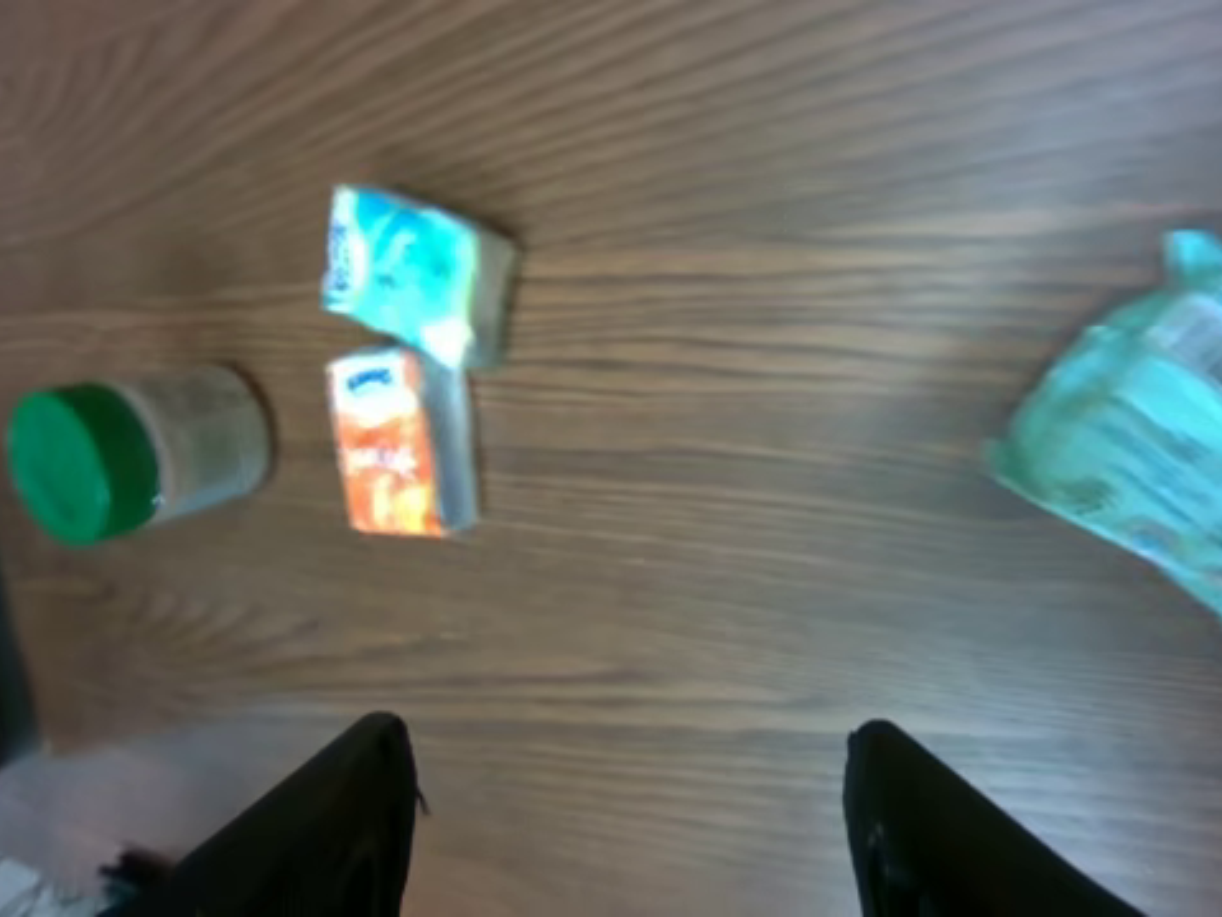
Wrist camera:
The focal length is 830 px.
Q: Estimate the camera's range to the green-lidded container. Give it in meters. Format: JSON
A: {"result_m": 0.335}
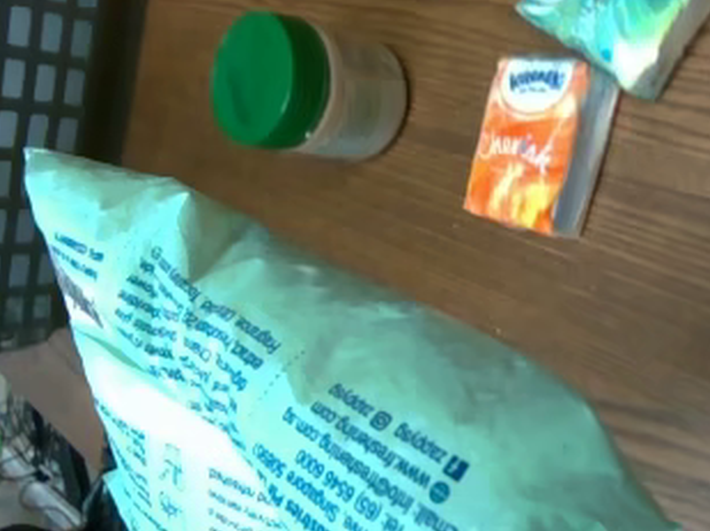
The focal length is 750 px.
Q: Estimate the camera's range to the green-lidded container. Give it in meters. Format: JSON
A: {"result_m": 0.350}
